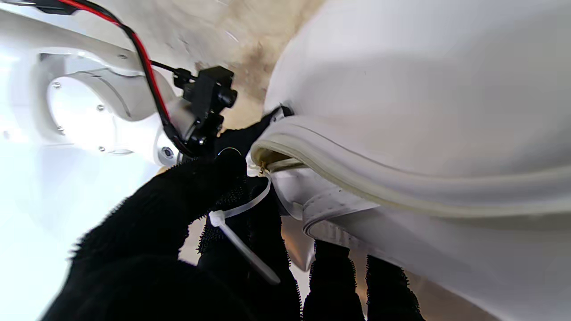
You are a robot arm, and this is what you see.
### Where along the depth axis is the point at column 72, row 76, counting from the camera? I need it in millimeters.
210

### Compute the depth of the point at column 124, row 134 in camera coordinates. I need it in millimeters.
232

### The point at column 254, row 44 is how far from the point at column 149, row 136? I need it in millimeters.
156

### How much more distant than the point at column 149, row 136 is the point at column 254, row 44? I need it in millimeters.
51

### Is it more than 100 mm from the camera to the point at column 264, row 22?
yes

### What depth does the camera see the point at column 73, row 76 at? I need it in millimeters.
210

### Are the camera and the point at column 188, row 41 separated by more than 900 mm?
no

